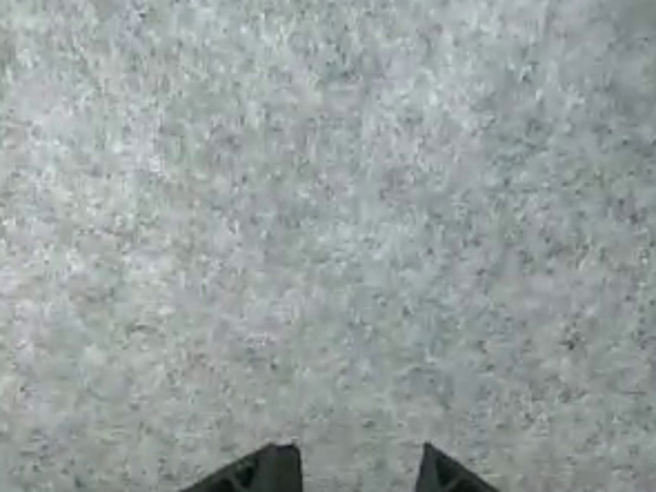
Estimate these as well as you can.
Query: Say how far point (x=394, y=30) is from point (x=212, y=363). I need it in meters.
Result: roughly 0.082 m
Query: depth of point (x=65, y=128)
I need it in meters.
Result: roughly 0.207 m
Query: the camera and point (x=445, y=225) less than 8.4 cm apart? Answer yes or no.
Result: no
